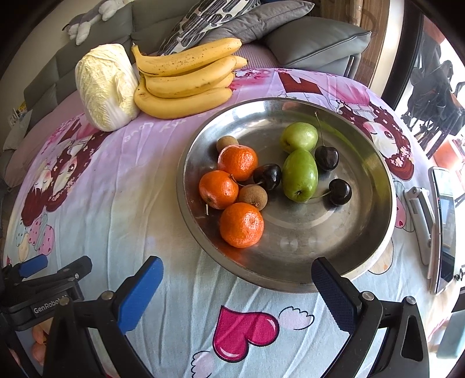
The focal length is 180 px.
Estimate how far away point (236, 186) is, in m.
0.162
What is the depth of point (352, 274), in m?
0.110
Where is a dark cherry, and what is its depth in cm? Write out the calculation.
Location: (268, 175)
Endpoints: (252, 177), (281, 177)
Apparent size = 281 − 252 = 29 px
Actual size ≈ 2.7 cm
Depth = focal length × actual size / apparent size = 180 × 2.7 / 29 = 16.8 cm
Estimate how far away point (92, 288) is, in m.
0.138
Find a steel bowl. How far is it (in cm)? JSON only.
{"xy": [352, 234], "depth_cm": 15.3}
